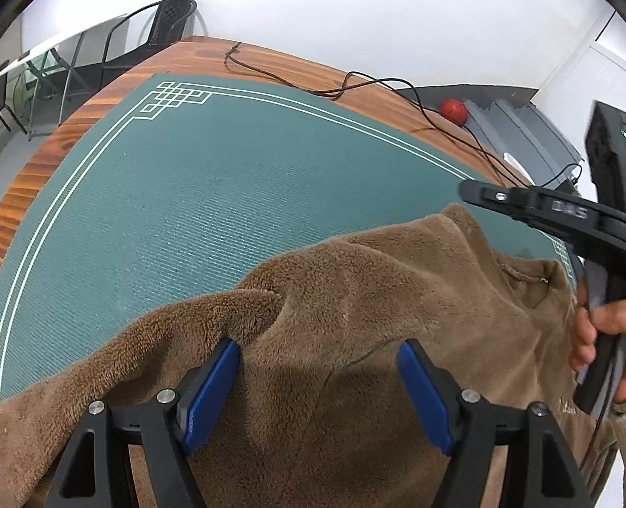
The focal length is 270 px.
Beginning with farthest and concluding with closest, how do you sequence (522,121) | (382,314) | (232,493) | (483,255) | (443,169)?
1. (522,121)
2. (443,169)
3. (483,255)
4. (382,314)
5. (232,493)

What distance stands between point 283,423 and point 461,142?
49.1cm

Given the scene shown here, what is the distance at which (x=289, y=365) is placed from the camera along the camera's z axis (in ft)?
0.364

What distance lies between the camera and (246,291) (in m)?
0.122

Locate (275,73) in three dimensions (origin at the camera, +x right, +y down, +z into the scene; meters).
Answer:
(-0.054, -0.259, 0.313)

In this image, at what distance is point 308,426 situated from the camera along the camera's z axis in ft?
0.341

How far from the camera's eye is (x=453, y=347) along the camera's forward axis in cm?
14.0

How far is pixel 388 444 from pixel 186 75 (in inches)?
16.19

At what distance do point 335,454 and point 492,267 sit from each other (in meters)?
0.182

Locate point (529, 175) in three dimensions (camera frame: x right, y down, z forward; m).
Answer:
(1.217, -0.476, 1.081)

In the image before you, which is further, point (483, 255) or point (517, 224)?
point (517, 224)

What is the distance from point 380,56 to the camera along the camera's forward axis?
1230mm

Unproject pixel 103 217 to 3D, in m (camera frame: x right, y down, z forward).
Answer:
(-0.143, -0.028, 0.139)

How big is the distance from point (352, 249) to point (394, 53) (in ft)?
5.475

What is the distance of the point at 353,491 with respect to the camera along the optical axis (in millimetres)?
91

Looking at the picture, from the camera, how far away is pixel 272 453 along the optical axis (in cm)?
9.5

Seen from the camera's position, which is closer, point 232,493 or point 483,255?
point 232,493

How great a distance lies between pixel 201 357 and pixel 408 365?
9.1cm

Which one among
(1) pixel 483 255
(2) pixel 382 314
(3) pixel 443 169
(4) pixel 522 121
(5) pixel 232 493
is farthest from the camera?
(4) pixel 522 121

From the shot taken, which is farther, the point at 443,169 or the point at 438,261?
the point at 443,169

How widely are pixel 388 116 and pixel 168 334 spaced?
371 millimetres

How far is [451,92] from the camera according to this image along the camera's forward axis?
4.459 ft

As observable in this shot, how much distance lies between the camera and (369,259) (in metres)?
0.142
